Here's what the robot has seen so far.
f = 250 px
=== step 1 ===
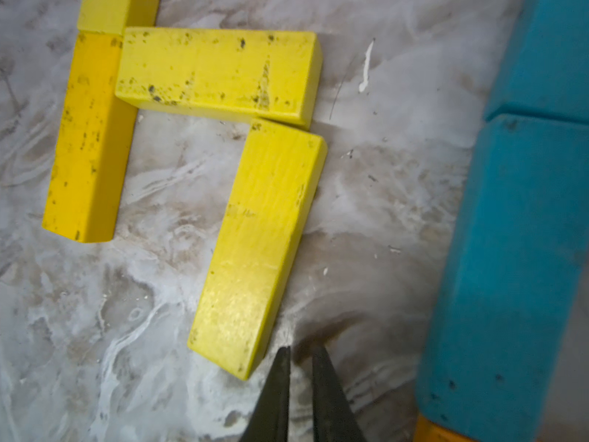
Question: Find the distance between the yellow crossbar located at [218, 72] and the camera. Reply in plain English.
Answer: Relative to the camera, the yellow crossbar located at [218, 72] sits at a depth of 0.098 m.

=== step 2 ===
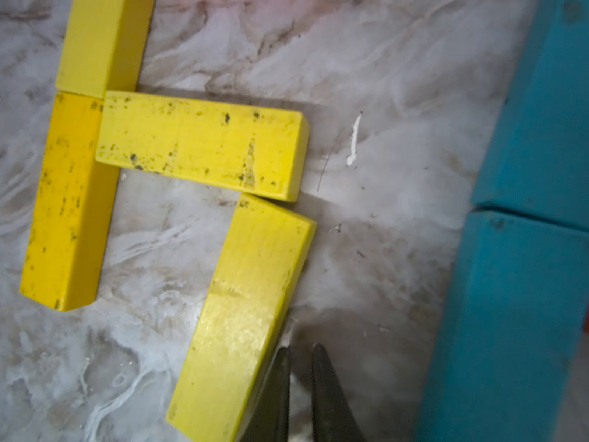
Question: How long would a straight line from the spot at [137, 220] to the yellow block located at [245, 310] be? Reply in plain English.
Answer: The Euclidean distance from the spot at [137, 220] to the yellow block located at [245, 310] measures 0.072 m.

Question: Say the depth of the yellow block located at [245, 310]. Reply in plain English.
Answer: From the viewpoint of this photo, the yellow block located at [245, 310] is 0.090 m away.

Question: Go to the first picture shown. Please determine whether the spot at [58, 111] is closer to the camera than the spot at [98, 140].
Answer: no

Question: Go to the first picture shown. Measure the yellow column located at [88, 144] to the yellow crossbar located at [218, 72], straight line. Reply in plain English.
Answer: The distance of the yellow column located at [88, 144] from the yellow crossbar located at [218, 72] is about 0.071 m.

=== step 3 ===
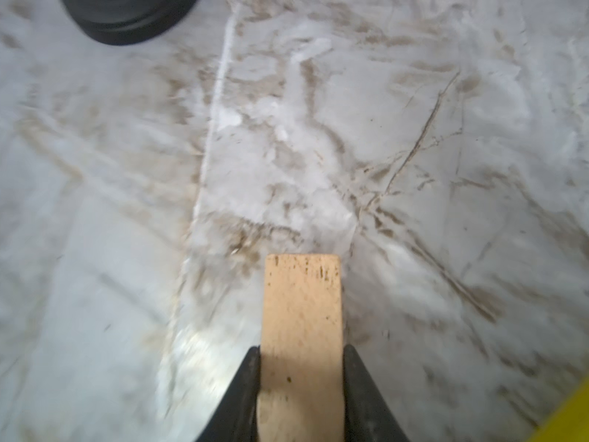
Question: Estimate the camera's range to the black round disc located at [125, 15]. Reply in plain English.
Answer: Looking through the camera, the black round disc located at [125, 15] is about 0.179 m away.

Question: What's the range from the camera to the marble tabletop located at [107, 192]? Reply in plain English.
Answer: The marble tabletop located at [107, 192] is at a depth of 0.164 m.

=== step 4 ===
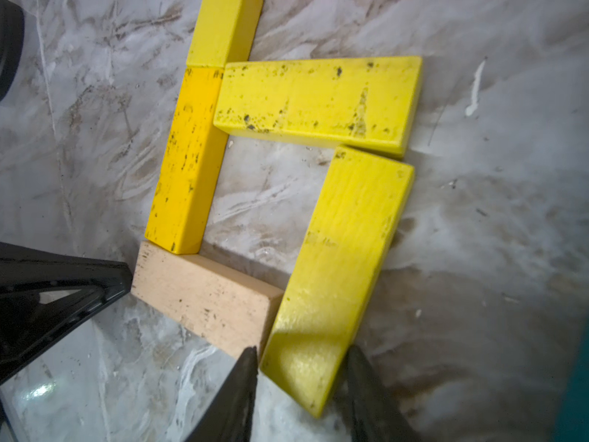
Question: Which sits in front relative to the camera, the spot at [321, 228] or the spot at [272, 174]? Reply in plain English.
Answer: Looking at the spot at [321, 228] and the spot at [272, 174], the camera sits closer to the spot at [321, 228].

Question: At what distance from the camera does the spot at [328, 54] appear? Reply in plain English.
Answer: The depth of the spot at [328, 54] is 0.113 m.

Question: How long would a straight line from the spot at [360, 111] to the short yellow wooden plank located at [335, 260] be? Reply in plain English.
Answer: The segment joining the spot at [360, 111] and the short yellow wooden plank located at [335, 260] has a length of 0.051 m.

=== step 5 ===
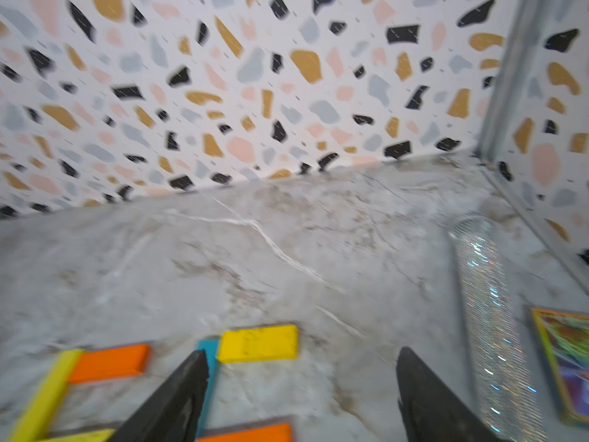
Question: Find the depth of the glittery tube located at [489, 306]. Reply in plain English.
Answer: The range from the camera to the glittery tube located at [489, 306] is 0.235 m.

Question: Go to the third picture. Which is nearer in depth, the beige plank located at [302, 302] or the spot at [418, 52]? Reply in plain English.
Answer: Comparing the beige plank located at [302, 302] with the spot at [418, 52], the nearer to the camera is the beige plank located at [302, 302].

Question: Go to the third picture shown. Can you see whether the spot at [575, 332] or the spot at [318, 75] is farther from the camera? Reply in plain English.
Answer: Comparing how far the spot at [575, 332] and the spot at [318, 75] are from the camera, the farther is the spot at [318, 75].

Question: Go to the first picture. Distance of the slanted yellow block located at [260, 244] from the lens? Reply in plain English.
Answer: The range from the camera to the slanted yellow block located at [260, 244] is 0.093 m.

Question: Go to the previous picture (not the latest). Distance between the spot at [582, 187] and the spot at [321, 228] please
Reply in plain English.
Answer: A string stretched from the spot at [582, 187] to the spot at [321, 228] would measure 0.080 m.

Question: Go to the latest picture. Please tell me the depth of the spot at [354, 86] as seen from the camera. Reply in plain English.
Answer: By my estimate, the spot at [354, 86] is 0.435 m from the camera.

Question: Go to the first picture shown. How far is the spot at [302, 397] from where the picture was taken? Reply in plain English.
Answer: The spot at [302, 397] is at a depth of 0.101 m.

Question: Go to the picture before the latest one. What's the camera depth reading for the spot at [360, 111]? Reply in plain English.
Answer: The spot at [360, 111] lies at roughly 0.089 m from the camera.

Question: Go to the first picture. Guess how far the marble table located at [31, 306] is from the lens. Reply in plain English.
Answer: The marble table located at [31, 306] is at a depth of 0.148 m.

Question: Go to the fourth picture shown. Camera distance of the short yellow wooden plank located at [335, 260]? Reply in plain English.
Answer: The short yellow wooden plank located at [335, 260] is at a depth of 0.090 m.

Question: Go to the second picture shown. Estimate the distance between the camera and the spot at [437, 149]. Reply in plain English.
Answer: Relative to the camera, the spot at [437, 149] sits at a depth of 0.087 m.

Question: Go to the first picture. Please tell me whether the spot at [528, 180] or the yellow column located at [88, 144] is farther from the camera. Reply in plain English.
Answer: Given the spot at [528, 180] and the yellow column located at [88, 144], the farther one from the lens is the yellow column located at [88, 144].

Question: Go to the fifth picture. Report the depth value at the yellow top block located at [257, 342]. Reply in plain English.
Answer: The yellow top block located at [257, 342] has a depth from the camera of 0.281 m.

